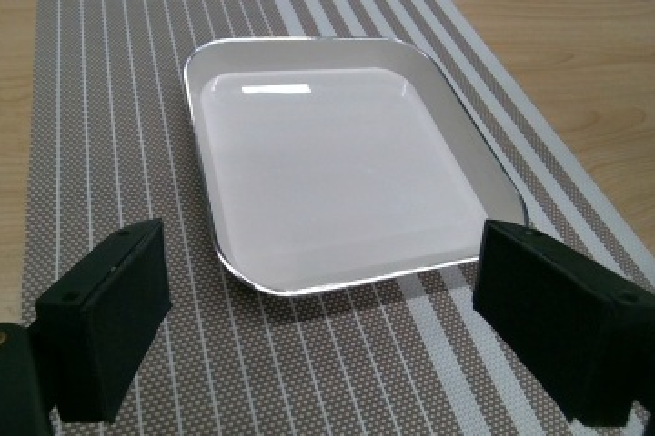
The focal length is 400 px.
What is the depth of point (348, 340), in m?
0.16
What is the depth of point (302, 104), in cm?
22.8
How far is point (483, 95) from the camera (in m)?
0.26
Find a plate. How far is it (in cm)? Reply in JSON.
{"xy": [330, 171], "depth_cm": 20.6}
